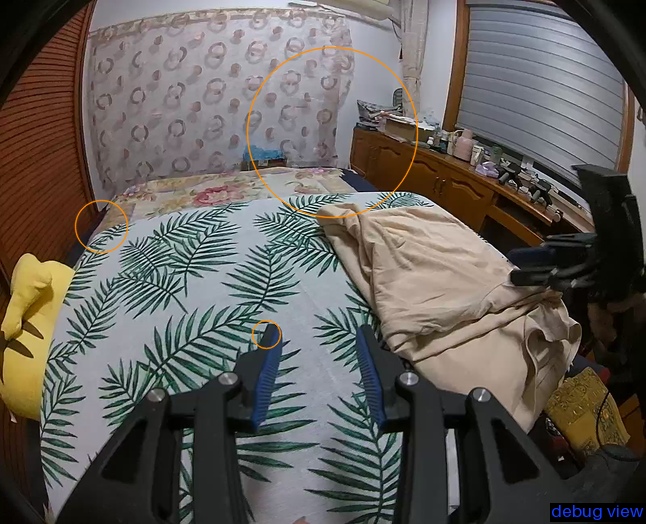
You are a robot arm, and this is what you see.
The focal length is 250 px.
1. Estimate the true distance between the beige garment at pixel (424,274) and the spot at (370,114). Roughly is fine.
Roughly 219 centimeters in a straight line.
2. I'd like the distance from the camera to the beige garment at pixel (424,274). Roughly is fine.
26 centimeters or so.
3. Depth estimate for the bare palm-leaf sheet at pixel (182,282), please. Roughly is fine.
Estimated at 24 centimeters.
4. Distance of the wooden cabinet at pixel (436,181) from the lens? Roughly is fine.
It's about 145 centimeters away.
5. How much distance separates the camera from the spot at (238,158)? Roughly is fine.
Estimated at 189 centimeters.
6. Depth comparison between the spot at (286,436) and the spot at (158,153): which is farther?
The spot at (158,153) is further away.
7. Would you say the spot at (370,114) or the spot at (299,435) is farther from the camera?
The spot at (370,114) is farther.
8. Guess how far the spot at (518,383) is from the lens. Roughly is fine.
The camera is 14 centimeters from the spot at (518,383).
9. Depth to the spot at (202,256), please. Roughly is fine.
That's 28 centimeters.
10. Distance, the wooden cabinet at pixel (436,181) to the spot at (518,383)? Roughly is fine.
Straight line: 159 centimeters.
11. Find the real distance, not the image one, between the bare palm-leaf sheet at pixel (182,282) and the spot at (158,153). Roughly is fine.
roughly 200 centimeters
